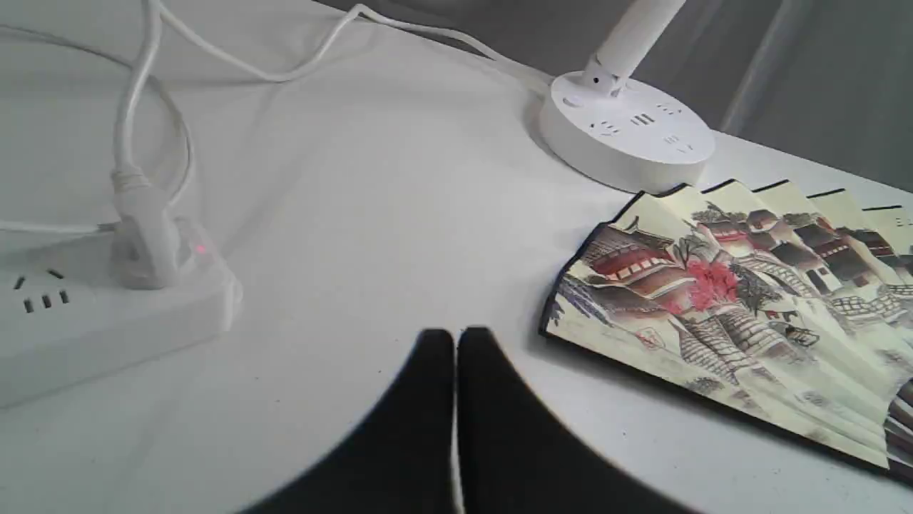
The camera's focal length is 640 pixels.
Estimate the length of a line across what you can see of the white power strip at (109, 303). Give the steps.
Real span ≈ 6.1 cm
Endpoints: (92, 235), (125, 365)
Span in pixels = √((125 − 92)² + (365 − 235)²) = 134 px
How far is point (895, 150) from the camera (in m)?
1.301
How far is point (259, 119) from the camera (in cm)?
46.4
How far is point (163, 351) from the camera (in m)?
0.295
